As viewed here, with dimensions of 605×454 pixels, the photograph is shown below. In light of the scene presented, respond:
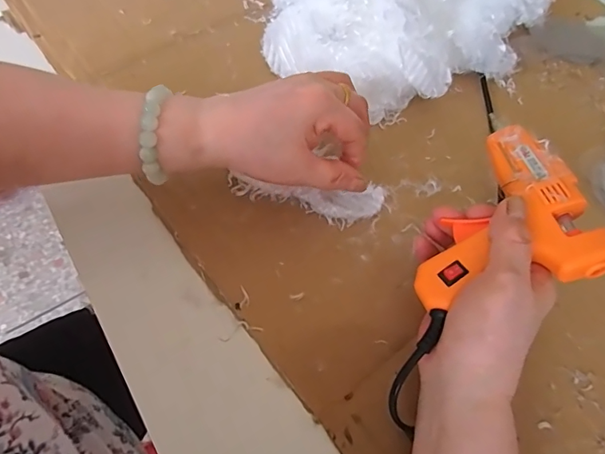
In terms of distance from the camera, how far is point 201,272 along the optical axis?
0.323 metres

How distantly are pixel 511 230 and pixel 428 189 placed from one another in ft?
0.390

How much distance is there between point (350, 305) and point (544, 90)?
30.9 cm

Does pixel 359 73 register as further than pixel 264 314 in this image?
Yes

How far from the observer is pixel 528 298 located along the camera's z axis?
0.230 meters

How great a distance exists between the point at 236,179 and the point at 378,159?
12.0 cm

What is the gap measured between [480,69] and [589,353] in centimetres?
26.7

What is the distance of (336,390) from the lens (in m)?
0.284

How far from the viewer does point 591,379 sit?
0.289 m

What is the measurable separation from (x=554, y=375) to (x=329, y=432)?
0.151 metres

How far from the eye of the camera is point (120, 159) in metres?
0.275

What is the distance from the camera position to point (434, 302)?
0.852ft

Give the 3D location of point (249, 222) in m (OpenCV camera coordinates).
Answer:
(-0.040, -0.004, 0.340)

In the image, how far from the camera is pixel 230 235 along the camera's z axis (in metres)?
0.334

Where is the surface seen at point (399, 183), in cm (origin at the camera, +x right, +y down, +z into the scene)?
(8.0, -3.6, 36.3)

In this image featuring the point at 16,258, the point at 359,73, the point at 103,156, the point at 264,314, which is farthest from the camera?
the point at 16,258

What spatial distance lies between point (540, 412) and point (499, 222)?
0.418 feet

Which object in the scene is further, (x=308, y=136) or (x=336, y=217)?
(x=336, y=217)

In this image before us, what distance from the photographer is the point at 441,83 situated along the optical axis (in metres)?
0.385

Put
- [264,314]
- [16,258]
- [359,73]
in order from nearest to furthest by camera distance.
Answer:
1. [264,314]
2. [359,73]
3. [16,258]

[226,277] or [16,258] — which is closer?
[226,277]

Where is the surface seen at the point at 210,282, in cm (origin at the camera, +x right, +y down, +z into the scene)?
(-6.4, 3.8, 31.9)

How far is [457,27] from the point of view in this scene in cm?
40.4
